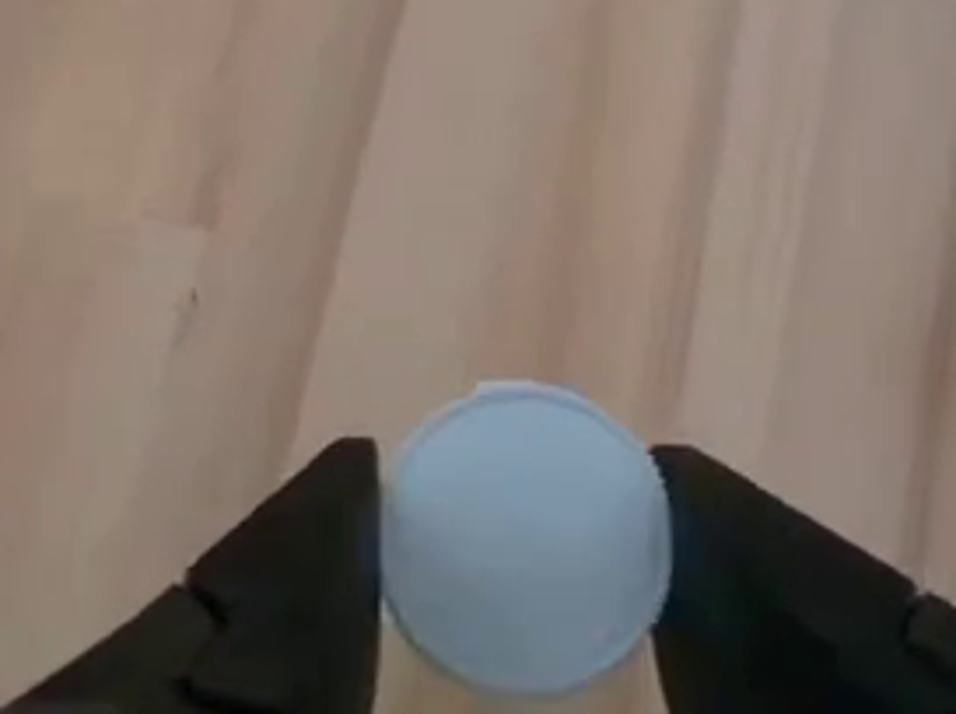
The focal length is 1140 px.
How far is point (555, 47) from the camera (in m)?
0.185
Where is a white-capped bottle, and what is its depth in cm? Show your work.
Position in the image: (523, 540)
Endpoints: (527, 383), (527, 694)
Size in the image = 694 - 383 = 311 px
True size ≈ 2.6 cm
Distance from the camera = focal length × true size / size in the image = 1140 × 2.6 / 311 = 9.5 cm
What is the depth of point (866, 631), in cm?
6.9
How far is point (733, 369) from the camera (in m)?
0.167
